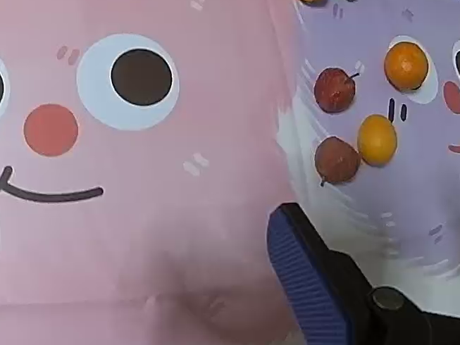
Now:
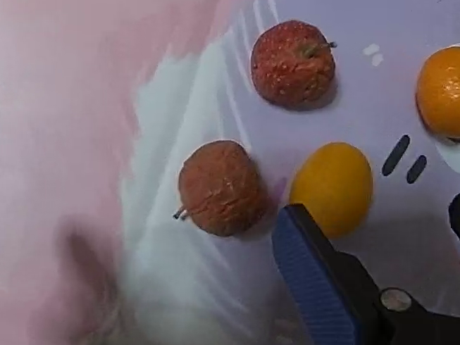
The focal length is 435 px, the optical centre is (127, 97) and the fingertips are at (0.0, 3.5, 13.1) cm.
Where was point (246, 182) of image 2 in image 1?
[348, 150]
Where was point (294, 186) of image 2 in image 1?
[362, 145]
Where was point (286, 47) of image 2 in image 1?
[335, 83]
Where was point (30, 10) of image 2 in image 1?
[206, 116]
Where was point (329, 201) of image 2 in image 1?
[381, 145]
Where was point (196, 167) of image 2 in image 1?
[322, 158]
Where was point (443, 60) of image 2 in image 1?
[395, 53]
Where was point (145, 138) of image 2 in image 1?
[290, 156]
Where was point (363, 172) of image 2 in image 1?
[388, 123]
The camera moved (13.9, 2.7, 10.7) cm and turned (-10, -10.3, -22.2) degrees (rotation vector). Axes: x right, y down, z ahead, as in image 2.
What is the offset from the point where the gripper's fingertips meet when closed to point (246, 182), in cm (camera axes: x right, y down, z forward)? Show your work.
Same point in image 1: (348, 150)
Lens distortion: too large to triangulate
Estimated depth ≈ 13.6 cm
Right of the camera ≈ 3.9 cm
Down from the camera ≈ 2.7 cm
From the fingertips = (right, down, depth) - fingertips = (3.9, 2.7, 13.6) - (0.0, 3.5, 13.1) = (3.9, -0.8, 0.5) cm
Would closing now pinch that exact spot? maybe
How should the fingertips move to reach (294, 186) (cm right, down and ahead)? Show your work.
Same point in image 1: (362, 145)
Lens distortion: too large to triangulate
Estimated depth ≈ 14.6 cm
Right of the camera ≈ 6.0 cm
Down from the camera ≈ 3.2 cm
From the fingertips = (right, down, depth) - fingertips = (6.0, 3.2, 14.6) - (0.0, 3.5, 13.1) = (6.0, -0.3, 1.5) cm
Would closing now pinch that exact spot? no
